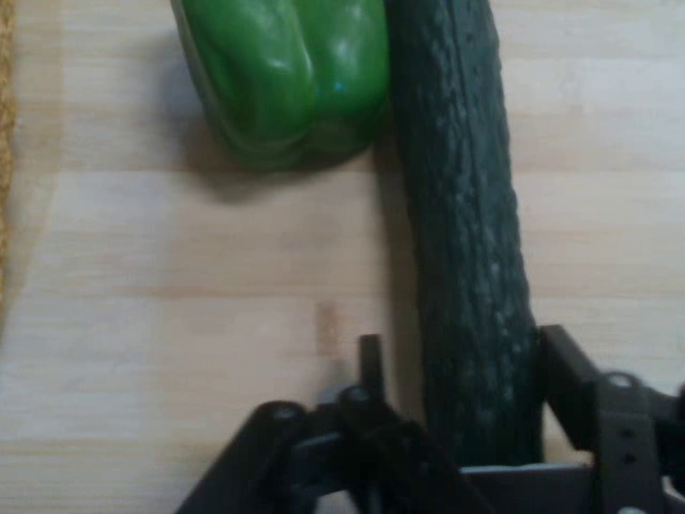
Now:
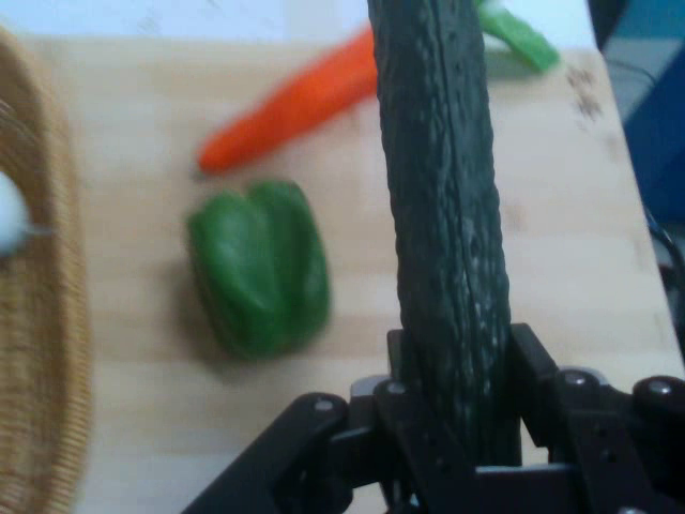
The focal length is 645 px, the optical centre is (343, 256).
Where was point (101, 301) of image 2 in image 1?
[56, 87]
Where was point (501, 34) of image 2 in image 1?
out of view
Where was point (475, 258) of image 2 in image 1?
moved
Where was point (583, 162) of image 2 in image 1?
out of view
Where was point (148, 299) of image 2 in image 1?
[121, 86]
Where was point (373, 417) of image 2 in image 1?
on the gripper
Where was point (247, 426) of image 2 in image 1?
[258, 263]
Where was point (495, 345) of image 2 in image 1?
moved
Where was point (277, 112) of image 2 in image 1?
out of view
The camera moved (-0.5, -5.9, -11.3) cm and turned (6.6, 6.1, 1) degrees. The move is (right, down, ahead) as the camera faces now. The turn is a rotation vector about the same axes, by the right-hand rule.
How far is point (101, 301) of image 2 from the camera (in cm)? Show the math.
In image 1: (56, 87)
Lens distortion: small
Corrected for the turn = (56, 87) rotated by (-6.6, -6.1, -1) degrees = (-25, 163)
Disparity in y = 163 - 301 = -138 px
Pixels from centre = 163 - 256 = -93 px
Depth = (focal length * move down - pixels from centre * move ahead) / disparity = (645 * (-5.9) - (-93) * (-11.3)) / (-138) = (-3805.5 - 1050.9) / (-138) = -4856.4 / (-138) = 35.2 cm
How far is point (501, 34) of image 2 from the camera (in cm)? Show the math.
In image 1: out of view, so can't triangulate
Depth by eye ≈ 43.5 cm
